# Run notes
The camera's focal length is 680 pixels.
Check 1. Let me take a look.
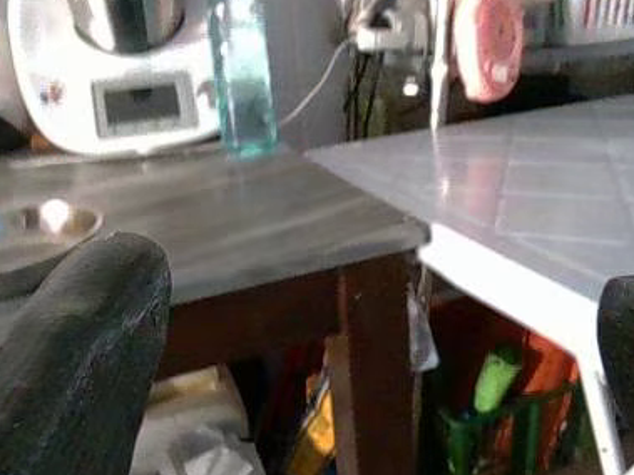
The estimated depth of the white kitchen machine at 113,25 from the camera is 888 mm.
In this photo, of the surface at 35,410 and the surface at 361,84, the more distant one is the surface at 361,84.
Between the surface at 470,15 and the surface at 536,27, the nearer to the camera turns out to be the surface at 470,15.
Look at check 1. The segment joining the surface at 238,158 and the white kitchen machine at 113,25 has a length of 244 mm.
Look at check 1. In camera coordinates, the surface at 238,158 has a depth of 854 mm.
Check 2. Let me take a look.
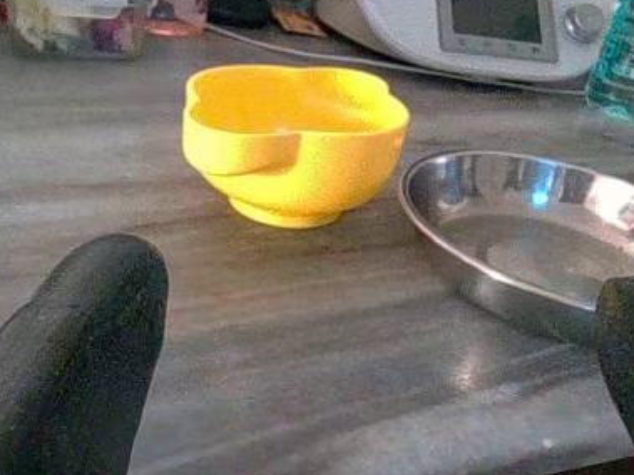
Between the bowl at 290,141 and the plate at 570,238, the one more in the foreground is the bowl.
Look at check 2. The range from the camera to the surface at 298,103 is 370 mm.
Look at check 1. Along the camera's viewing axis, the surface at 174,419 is 1074 mm out.
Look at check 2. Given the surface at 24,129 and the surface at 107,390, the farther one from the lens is the surface at 24,129.
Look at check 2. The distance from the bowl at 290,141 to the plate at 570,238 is 162 mm.
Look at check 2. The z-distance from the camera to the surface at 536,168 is 368 mm.
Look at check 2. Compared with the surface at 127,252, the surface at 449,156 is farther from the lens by 260 mm.
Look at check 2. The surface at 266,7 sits 728 mm from the camera.
